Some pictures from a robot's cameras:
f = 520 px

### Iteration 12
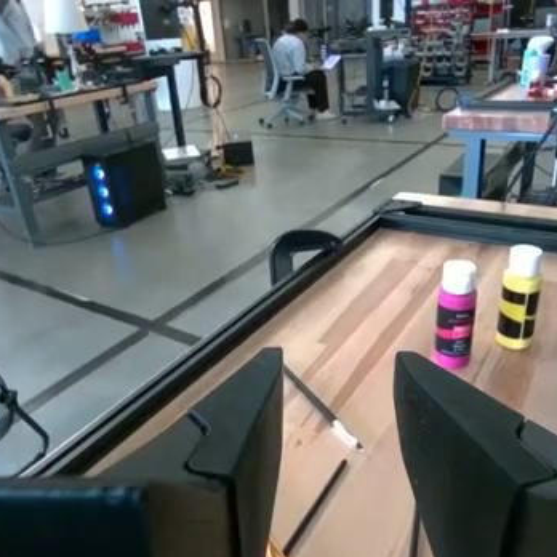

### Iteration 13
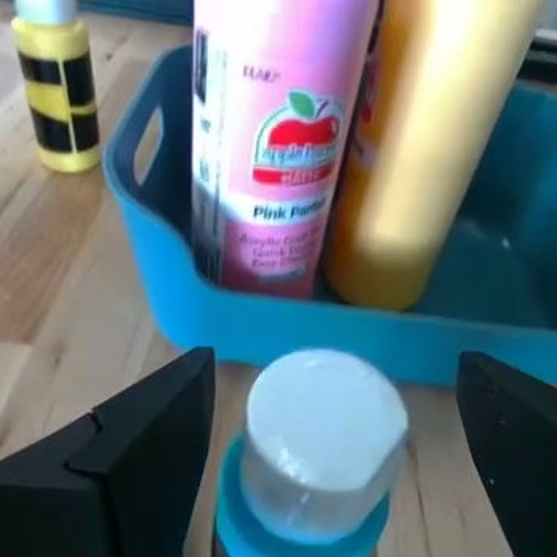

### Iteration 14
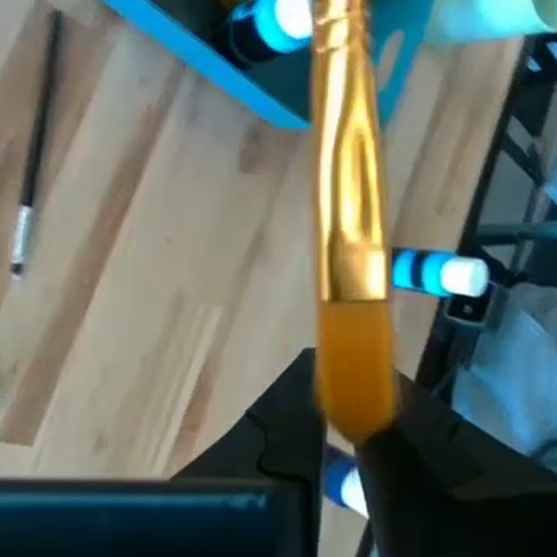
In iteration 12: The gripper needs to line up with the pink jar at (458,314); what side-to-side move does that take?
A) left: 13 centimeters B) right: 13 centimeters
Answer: B
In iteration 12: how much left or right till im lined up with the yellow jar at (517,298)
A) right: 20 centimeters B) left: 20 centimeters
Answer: A
